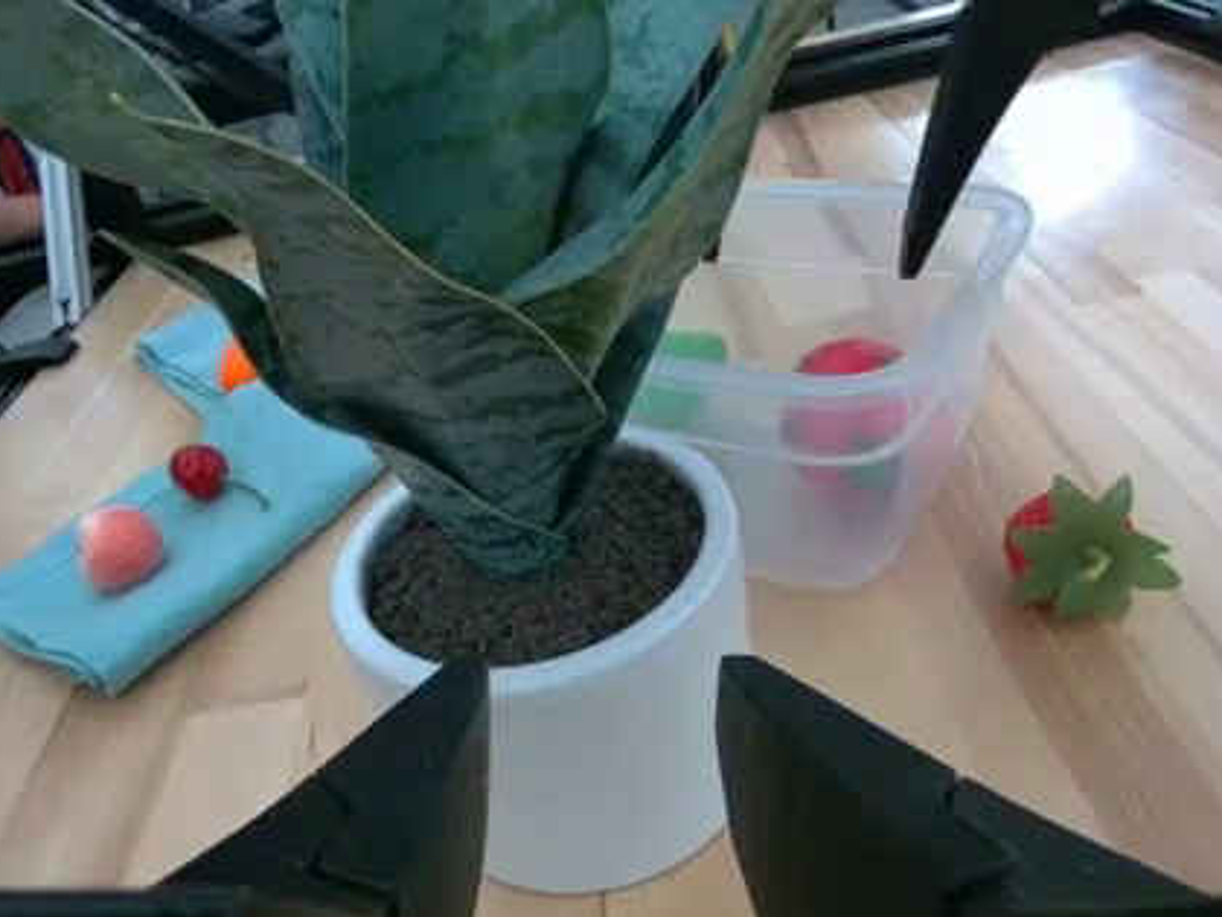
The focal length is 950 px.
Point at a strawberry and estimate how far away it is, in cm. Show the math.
Position in the image: (1080, 554)
Endpoints: (1047, 492), (1114, 618)
Apparent size = √((1114 − 1047)² + (618 − 492)²) = 143 px
True size ≈ 3.8 cm
Distance from the camera = focal length × true size ÷ apparent size = 950 × 3.8 ÷ 143 = 25.2 cm
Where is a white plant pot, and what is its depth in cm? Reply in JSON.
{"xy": [603, 714], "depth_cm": 18.7}
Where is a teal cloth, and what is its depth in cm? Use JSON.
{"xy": [85, 630], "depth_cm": 34.3}
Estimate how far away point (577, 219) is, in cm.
17.2
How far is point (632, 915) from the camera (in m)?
0.22
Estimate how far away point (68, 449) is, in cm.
48.7
